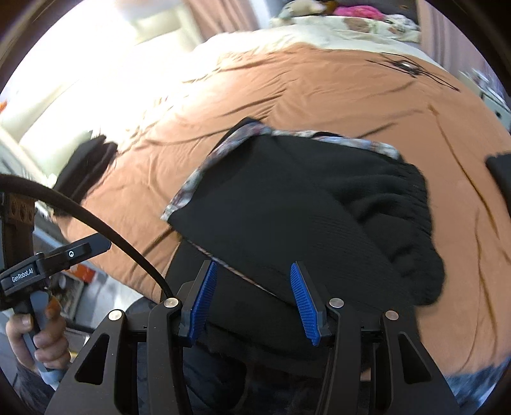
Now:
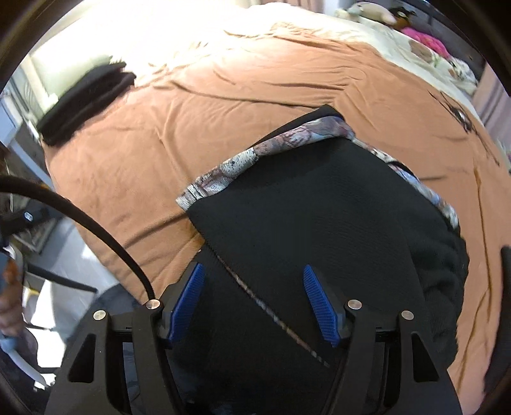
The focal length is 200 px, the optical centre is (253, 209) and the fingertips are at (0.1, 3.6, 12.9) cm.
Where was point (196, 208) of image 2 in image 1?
[173, 217]
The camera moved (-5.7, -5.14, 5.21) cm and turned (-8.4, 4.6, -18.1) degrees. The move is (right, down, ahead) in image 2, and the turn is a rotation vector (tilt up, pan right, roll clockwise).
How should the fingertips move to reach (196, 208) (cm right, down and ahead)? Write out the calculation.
Same point in image 1: (173, 217)
Lens distortion: small
Corrected for the turn = (173, 217) rotated by (8.4, -4.6, 18.1) degrees = (159, 159)
Disparity in y = 159 - 208 = -49 px
Pixels from centre = 159 - 209 = -50 px
Depth = (focal length * move down - pixels from centre * move ahead) / disparity = (200 * (-5.14) - (-50) * 5.21) / (-49) = (-1028 - (-260.5)) / (-49) = -767.5 / (-49) = 15.7 cm
Right of the camera = (x - centre x) * depth / focal length = (196 - 253) * 15.7 / 200 = -4.5 cm
Down from the camera = (y - centre y) * depth / focal length = (208 - 209) * 15.7 / 200 = -0.1 cm
Offset = (right, down, depth) - fingertips = (-4.5, -0.1, 15.7) - (0.1, 3.6, 12.9) = (-4.6, -3.7, 2.8) cm
Between the fingers? no
